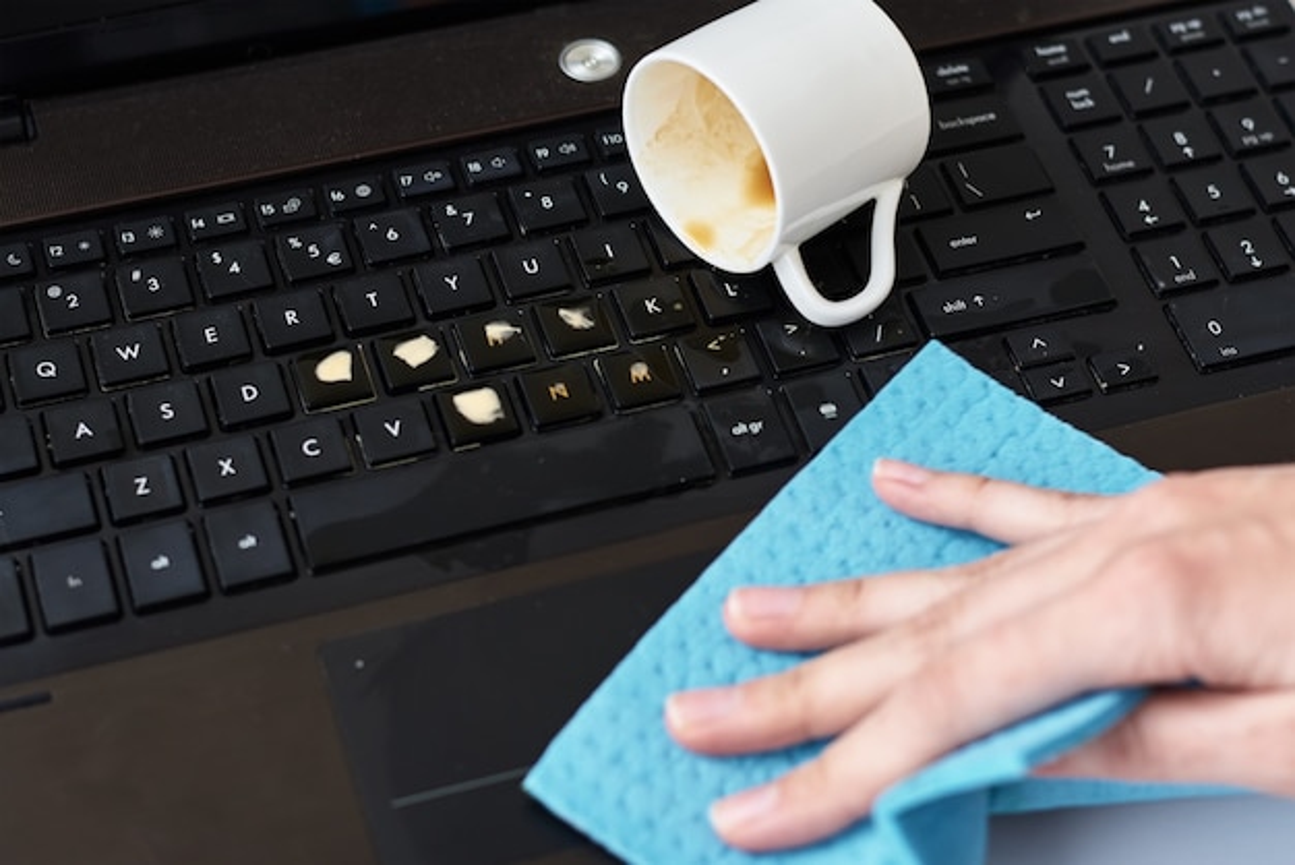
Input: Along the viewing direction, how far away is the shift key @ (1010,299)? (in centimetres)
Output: 60.2 centimetres or so.
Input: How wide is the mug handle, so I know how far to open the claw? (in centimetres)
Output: About 2.4 centimetres across.
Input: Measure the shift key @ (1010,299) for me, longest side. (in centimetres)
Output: Looks like 4.3 centimetres.
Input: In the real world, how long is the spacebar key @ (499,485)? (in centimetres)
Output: Best guess, 8.7 centimetres.
